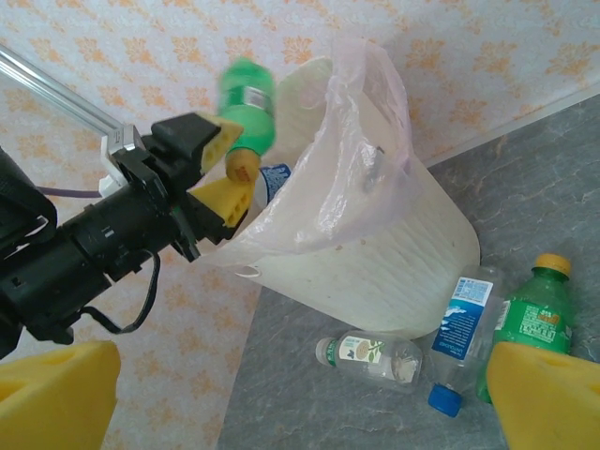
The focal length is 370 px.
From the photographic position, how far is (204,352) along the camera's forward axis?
2.590ft

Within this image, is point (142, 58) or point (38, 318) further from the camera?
point (142, 58)

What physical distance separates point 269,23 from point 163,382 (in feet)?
2.202

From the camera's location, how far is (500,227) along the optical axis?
47.5 centimetres

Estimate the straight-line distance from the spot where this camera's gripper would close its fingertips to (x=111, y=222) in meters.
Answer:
0.217

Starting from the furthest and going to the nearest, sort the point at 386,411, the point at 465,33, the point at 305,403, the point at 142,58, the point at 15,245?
the point at 142,58
the point at 305,403
the point at 465,33
the point at 386,411
the point at 15,245

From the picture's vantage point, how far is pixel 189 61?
2.032ft

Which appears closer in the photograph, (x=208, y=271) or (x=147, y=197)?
(x=147, y=197)

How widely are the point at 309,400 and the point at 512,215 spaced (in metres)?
0.396

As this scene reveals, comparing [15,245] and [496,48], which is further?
[496,48]

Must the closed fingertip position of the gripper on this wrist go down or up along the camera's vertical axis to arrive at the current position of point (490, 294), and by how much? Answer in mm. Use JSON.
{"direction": "down", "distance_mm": 42}

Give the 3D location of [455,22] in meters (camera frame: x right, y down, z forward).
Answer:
(0.200, -0.263, 0.481)

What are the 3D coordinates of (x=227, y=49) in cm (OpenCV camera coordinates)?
(-12.3, -27.8, 58.6)

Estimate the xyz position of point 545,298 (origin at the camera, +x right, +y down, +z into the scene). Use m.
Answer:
(0.227, 0.072, 0.341)

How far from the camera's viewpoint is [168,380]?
2.373 ft

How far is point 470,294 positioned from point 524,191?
0.577ft

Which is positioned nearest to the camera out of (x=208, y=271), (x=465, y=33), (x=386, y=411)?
(x=386, y=411)

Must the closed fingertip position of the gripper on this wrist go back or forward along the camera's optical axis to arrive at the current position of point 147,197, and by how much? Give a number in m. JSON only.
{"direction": "forward", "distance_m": 0.176}

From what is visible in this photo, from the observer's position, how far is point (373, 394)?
48.5 centimetres

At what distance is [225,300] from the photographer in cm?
85.9

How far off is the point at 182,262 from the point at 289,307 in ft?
0.881

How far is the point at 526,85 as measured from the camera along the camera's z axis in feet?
1.726

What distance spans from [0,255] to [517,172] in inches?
22.02

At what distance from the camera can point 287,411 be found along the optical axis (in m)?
0.586

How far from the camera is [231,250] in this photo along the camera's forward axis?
1.080 ft

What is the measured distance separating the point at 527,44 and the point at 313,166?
1.296 ft

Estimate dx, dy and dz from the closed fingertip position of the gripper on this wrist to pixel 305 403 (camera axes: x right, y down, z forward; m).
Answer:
(0.002, 0.246, 0.472)
